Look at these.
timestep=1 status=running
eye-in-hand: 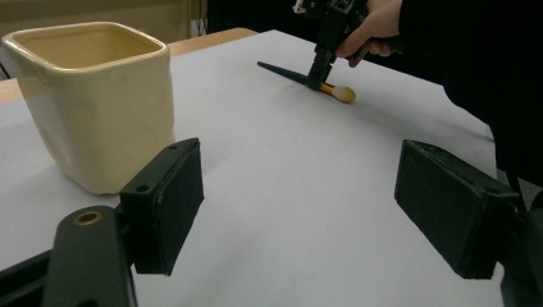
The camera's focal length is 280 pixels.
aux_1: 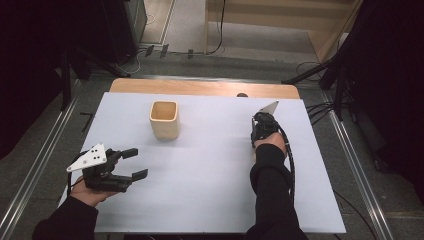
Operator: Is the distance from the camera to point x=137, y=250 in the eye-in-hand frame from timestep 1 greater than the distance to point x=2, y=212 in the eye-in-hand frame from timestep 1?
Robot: No.
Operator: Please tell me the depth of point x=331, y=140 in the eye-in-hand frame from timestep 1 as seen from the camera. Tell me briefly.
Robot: That's 13.6 inches.
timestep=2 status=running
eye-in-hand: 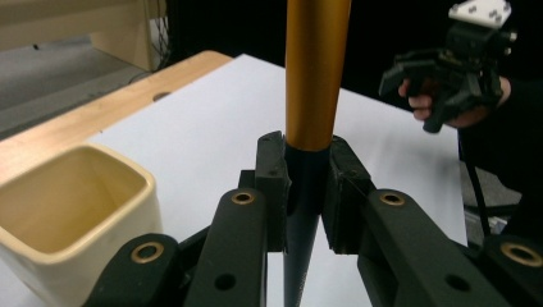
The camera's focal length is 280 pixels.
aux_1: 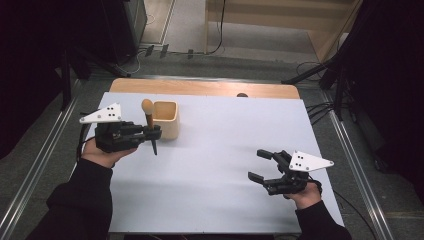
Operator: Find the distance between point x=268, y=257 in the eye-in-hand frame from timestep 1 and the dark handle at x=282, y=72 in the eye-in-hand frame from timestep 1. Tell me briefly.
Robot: Just about 13.5 inches.
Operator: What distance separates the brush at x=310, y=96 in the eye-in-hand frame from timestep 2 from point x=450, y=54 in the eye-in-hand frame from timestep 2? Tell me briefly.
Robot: Approximately 13.8 inches.
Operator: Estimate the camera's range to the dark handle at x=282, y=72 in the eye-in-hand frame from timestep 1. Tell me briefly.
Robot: I'd say 18.7 inches.
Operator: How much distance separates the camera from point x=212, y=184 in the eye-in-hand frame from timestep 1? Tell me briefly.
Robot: It's roughly 10.2 inches from the lens.
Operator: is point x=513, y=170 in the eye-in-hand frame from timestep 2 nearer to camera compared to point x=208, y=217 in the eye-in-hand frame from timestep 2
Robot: No.
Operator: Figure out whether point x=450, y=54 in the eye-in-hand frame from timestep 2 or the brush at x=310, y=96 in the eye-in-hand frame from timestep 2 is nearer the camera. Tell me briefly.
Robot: It's the brush at x=310, y=96 in the eye-in-hand frame from timestep 2.
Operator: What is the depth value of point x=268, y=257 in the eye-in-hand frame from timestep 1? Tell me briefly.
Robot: I'd say 8.3 inches.
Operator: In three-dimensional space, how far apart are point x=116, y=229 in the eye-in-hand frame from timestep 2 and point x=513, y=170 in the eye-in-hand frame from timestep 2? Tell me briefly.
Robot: About 19.9 inches apart.
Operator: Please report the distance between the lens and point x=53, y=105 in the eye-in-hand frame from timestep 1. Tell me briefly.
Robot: I'd say 6.9 inches.
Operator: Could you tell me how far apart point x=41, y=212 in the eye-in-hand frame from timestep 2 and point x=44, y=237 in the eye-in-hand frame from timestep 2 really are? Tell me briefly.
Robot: Roughly 0.9 inches.
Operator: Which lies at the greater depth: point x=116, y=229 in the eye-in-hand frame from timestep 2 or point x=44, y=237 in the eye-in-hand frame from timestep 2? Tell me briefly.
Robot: I'd go with point x=44, y=237 in the eye-in-hand frame from timestep 2.
